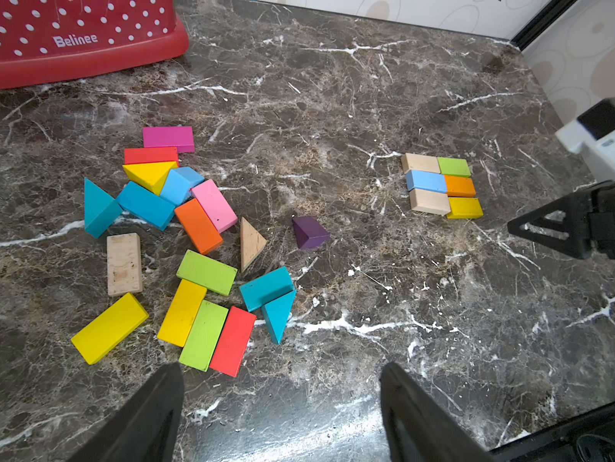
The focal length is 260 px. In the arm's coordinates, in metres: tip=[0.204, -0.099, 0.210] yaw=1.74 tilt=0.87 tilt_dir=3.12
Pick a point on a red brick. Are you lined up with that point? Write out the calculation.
Red brick: at (234, 342)
Going straight down, the gripper lands at: (238, 353)
Offset right in the image ≈ -0.005 m
Offset up in the image ≈ 0.010 m
Image right, in the arm's axes = (cos(yaw), sin(yaw)) = (cos(1.74), sin(1.74)) = (-0.168, 0.986)
Image up, in the arm's axes = (-sin(yaw), cos(yaw)) = (-0.986, -0.168)
Move = offset right × image right + offset up × image up = -0.005 × (-0.168, 0.986) + 0.010 × (-0.986, -0.168) = (-0.009, -0.007) m
Goal = tip + move = (0.204, -0.099) + (-0.009, -0.007) = (0.195, -0.106) m
Distance to move = √((-0.009)² + (-0.007)²) = 0.011 m
Lined up (within 0.02 m)? 0.011 < 0.02, so yes
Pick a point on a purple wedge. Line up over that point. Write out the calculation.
Purple wedge: at (309, 233)
Going straight down, the gripper lands at: (238, 353)
Offset right in the image ≈ 0.077 m
Offset up in the image ≈ 0.126 m
Image right, in the arm's axes = (cos(yaw), sin(yaw)) = (cos(1.74), sin(1.74)) = (-0.168, 0.986)
Image up, in the arm's axes = (-sin(yaw), cos(yaw)) = (-0.986, -0.168)
Move = offset right × image right + offset up × image up = 0.077 × (-0.168, 0.986) + 0.126 × (-0.986, -0.168) = (-0.137, 0.055) m
Goal = tip + move = (0.204, -0.099) + (-0.137, 0.055) = (0.067, -0.044) m
Distance to move = √((-0.137)² + 0.055²) = 0.148 m
Already lined up (within 0.02 m)? 0.148 ≥ 0.02, so no
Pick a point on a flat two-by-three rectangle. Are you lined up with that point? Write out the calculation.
Flat two-by-three rectangle: at (440, 185)
Going straight down, the gripper lands at: (238, 353)
Offset right in the image ≈ 0.309 m
Offset up in the image ≈ 0.226 m
Image right, in the arm's axes = (cos(yaw), sin(yaw)) = (cos(1.74), sin(1.74)) = (-0.168, 0.986)
Image up, in the arm's axes = (-sin(yaw), cos(yaw)) = (-0.986, -0.168)
Move = offset right × image right + offset up × image up = 0.309 × (-0.168, 0.986) + 0.226 × (-0.986, -0.168) = (-0.275, 0.267) m
Goal = tip + move = (0.204, -0.099) + (-0.275, 0.267) = (-0.071, 0.168) m
Distance to move = √((-0.275)² + 0.267²) = 0.383 m
Lined up (within 0.02 m)? 0.383 ≥ 0.02, so no
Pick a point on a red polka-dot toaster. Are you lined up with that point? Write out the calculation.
Red polka-dot toaster: at (44, 43)
Going straight down, the gripper lands at: (238, 353)
Offset right in the image ≈ -0.239 m
Offset up in the image ≈ 0.306 m
Image right, in the arm's axes = (cos(yaw), sin(yaw)) = (cos(1.74), sin(1.74)) = (-0.168, 0.986)
Image up, in the arm's axes = (-sin(yaw), cos(yaw)) = (-0.986, -0.168)
Move = offset right × image right + offset up × image up = -0.239 × (-0.168, 0.986) + 0.306 × (-0.986, -0.168) = (-0.262, -0.287) m
Goal = tip + move = (0.204, -0.099) + (-0.262, -0.287) = (-0.058, -0.386) m
Distance to move = √((-0.262)² + (-0.287)²) = 0.389 m
Lined up (within 0.02 m)? 0.389 ≥ 0.02, so no
